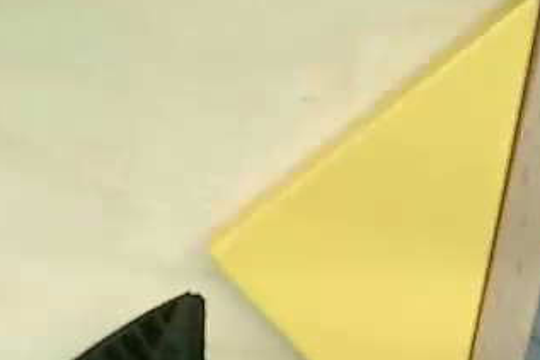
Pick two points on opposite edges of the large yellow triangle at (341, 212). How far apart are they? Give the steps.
Real size ~ 4.2 cm
Endpoints: (257, 195), (492, 244)
Size in the image = sqrt((492 - 257)**2 + (244 - 195)**2) = 240 px
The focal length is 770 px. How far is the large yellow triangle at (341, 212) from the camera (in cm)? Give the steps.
Distance = focal length * real size / size in the image = 770 * 4.2 / 240 = 13.5 cm
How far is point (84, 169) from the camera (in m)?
0.140
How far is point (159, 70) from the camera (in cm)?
13.3
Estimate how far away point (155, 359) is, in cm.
10.6
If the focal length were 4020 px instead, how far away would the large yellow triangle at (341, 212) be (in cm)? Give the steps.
Distance = focal length * real size / size in the image = 4020 * 4.2 / 240 = 70.3 cm
